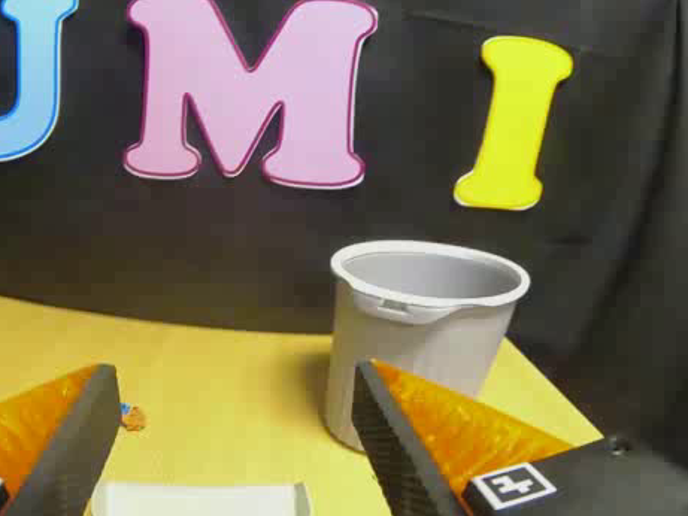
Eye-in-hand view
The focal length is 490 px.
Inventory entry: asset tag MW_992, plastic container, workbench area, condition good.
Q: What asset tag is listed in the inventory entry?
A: MW_992
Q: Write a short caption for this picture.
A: Robot gripper facing a bin on a yellow table
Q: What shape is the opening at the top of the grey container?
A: Round
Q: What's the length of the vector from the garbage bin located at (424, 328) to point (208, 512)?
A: approx. 0.29 m
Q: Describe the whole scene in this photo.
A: A grey plastic bin stands on a yellow table in front of a black cloth backdrop decorated with large colourful letters. Two dark gripper fingers with orange inner surfaces reach in from the bottom of the view. A white object and a small brown and blue item also lie on the table.
